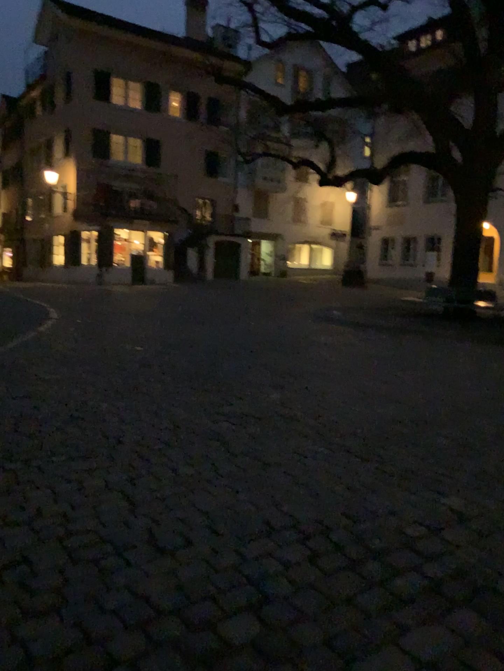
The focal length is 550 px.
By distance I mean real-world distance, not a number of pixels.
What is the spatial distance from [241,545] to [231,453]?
1.19m

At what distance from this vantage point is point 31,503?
280 cm

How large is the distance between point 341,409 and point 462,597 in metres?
2.74

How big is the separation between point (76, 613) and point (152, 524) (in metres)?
0.69

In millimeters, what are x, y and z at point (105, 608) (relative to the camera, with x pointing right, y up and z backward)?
(-534, -1026, -2012)

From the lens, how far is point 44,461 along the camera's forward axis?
133 inches

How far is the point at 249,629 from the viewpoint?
194 cm

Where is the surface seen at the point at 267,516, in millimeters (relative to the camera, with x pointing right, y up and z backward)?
(85, -956, -2787)

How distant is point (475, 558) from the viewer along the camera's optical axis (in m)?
2.48

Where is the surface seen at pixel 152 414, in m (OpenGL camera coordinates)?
(-0.80, -0.70, -4.47)

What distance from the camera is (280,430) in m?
4.23

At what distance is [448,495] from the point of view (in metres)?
3.15

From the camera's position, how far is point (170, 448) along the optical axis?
3.72 meters

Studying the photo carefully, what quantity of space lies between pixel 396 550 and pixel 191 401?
2.70m

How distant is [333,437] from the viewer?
410cm

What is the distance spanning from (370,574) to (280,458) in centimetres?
134

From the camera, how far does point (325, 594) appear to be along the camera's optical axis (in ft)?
7.11
